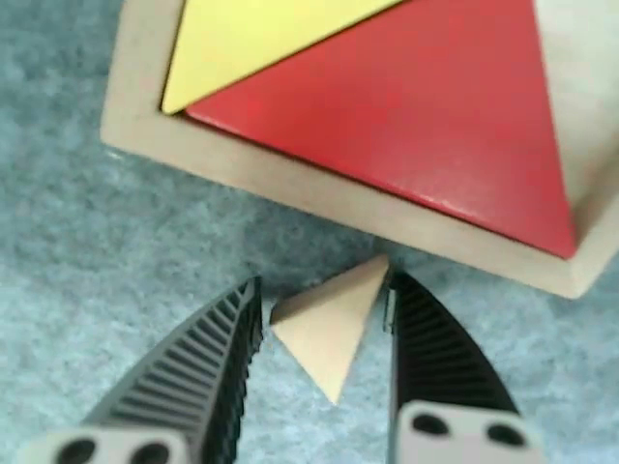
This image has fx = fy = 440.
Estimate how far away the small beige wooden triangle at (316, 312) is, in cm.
12.4
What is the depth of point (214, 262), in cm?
12.2
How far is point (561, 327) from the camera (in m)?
0.131
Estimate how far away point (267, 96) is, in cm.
8.7
